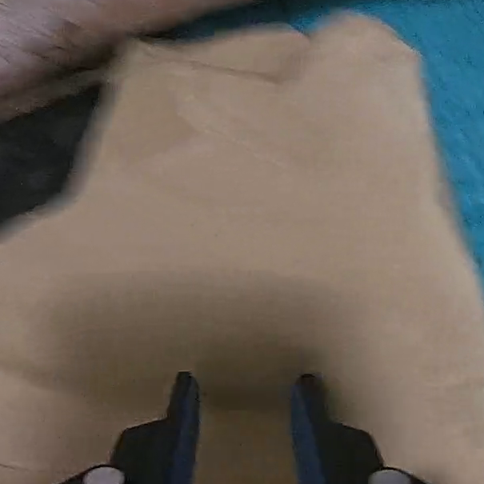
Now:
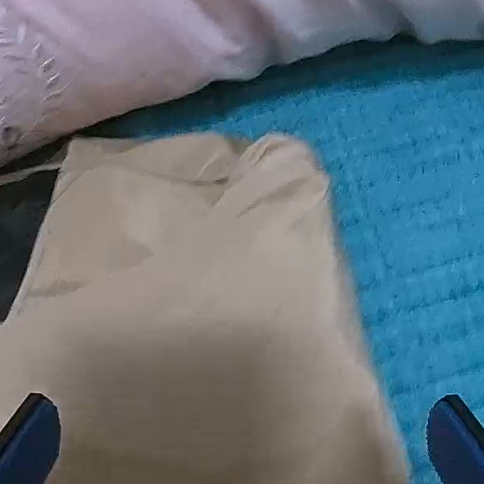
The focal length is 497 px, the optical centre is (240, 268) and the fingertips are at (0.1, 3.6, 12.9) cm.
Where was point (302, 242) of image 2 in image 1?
[398, 121]
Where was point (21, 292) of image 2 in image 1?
[73, 199]
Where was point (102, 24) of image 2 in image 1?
out of view
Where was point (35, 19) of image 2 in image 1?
out of view
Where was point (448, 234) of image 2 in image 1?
out of view
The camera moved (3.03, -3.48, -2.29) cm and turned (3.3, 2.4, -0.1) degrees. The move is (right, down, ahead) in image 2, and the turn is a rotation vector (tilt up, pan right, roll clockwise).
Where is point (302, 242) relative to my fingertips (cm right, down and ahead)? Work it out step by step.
In image 1: (398, 121)
Lens distortion: too large to triangulate
Estimated depth ≈ 21.7 cm
Right of the camera = (x - centre x) * depth / focal length = (302 - 240) * 21.7 / 497 = 2.7 cm
Down from the camera = (y - centre y) * depth / focal length = (242 - 268) * 21.7 / 497 = -1.1 cm
Offset = (right, down, depth) - fingertips = (2.7, -1.1, 21.7) - (0.1, 3.6, 12.9) = (2.6, -4.7, 8.8) cm
Between the fingers? no
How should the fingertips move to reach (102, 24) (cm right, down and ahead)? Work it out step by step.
In image 1: out of view, so can't triangulate
Estimated depth ≈ 20.2 cm
Right of the camera ≈ -6.3 cm
Down from the camera ≈ -11.2 cm
Offset = (right, down, depth) - fingertips = (-6.3, -11.2, 20.2) - (0.1, 3.6, 12.9) = (-6.4, -14.8, 7.3) cm
Between the fingers? no
